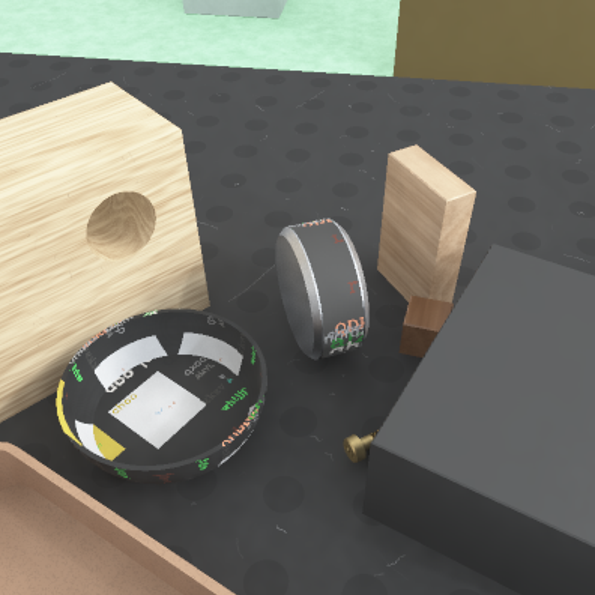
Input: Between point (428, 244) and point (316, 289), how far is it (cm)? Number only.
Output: 9
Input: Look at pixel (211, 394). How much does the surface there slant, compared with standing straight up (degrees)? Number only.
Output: 90
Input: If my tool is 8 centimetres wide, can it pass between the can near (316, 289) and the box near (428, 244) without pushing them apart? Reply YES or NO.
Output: NO
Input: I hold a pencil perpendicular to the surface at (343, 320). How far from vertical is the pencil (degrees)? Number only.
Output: 75
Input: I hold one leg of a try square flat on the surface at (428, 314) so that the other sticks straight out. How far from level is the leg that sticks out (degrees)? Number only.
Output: 90
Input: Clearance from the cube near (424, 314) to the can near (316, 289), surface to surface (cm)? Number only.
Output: 3
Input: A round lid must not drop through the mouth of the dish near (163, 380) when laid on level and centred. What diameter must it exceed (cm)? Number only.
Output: 11
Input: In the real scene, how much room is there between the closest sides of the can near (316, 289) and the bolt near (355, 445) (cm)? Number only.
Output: 5
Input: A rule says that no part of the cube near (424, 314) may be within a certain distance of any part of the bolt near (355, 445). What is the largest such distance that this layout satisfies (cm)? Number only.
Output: 7
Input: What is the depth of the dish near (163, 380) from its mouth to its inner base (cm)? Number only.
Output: 3
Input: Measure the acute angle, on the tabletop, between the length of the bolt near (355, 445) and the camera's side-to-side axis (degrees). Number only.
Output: 28
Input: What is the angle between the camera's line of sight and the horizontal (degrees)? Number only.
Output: 43
